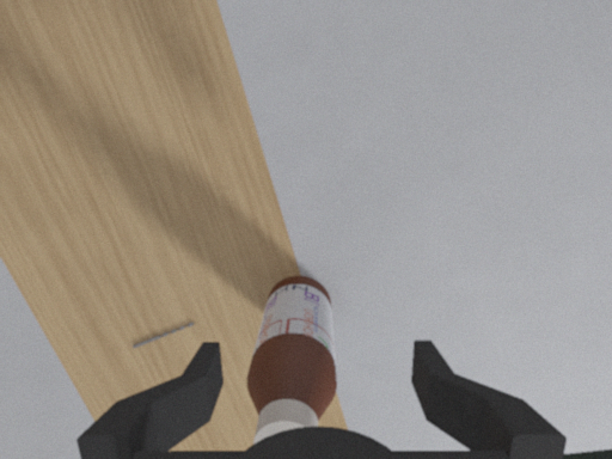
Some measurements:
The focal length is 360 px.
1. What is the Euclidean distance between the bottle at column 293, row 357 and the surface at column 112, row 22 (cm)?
In the real scene, the bottle at column 293, row 357 and the surface at column 112, row 22 are separated by 23.6 centimeters, point to point.
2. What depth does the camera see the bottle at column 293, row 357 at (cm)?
In this image, the depth of the bottle at column 293, row 357 is roughly 19.0 centimeters.
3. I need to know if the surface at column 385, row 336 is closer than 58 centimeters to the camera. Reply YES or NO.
YES
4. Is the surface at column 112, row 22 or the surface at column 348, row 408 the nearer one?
Of the surface at column 112, row 22 and the surface at column 348, row 408, the camera is closer to the surface at column 112, row 22.
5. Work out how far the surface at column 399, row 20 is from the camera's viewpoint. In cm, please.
The range from the camera to the surface at column 399, row 20 is 22.4 centimeters.
